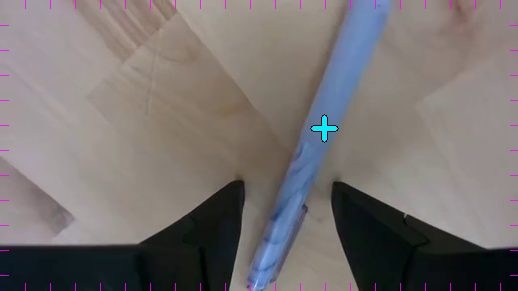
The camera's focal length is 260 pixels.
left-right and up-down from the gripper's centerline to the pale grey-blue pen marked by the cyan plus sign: 1 centimeter to the right and 3 centimeters up
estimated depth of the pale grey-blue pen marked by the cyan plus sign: 9 centimeters
